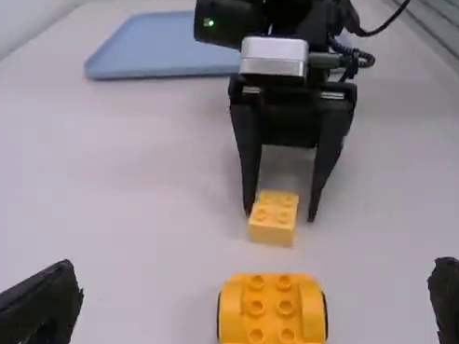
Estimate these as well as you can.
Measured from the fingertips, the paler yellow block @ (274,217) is 162 millimeters away.
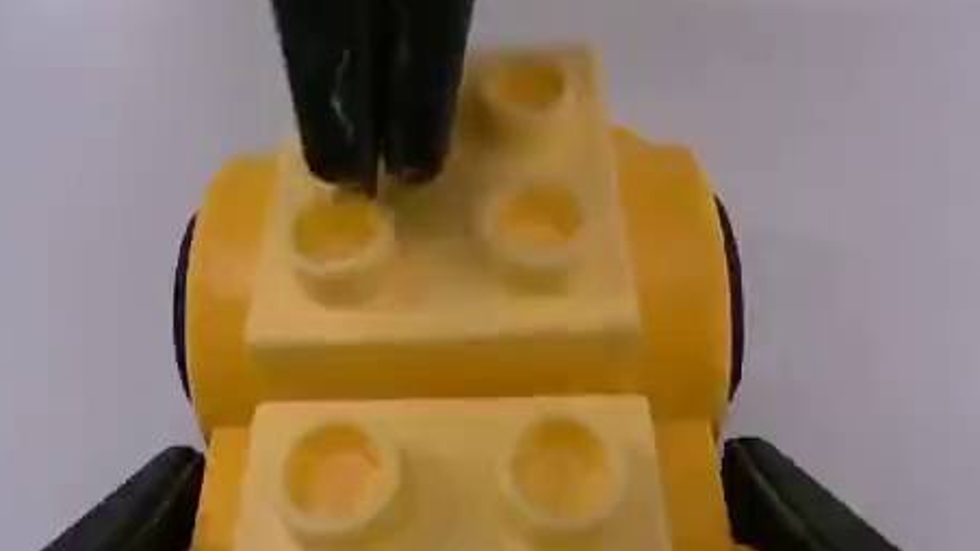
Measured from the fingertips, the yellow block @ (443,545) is 33 millimeters away.
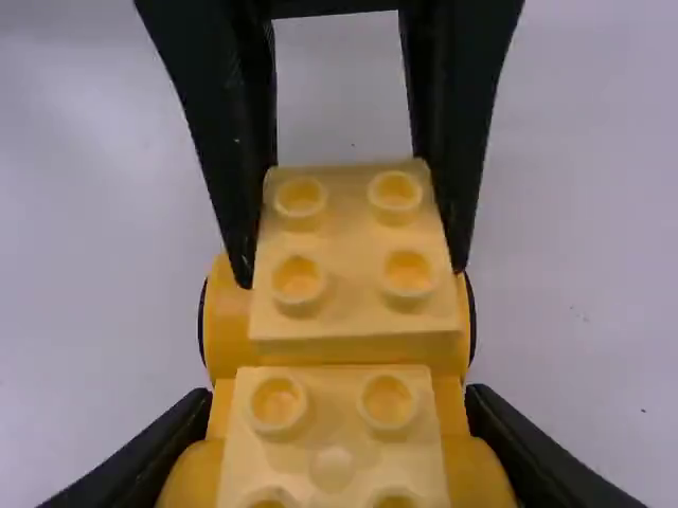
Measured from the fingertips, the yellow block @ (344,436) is 38 millimeters away.
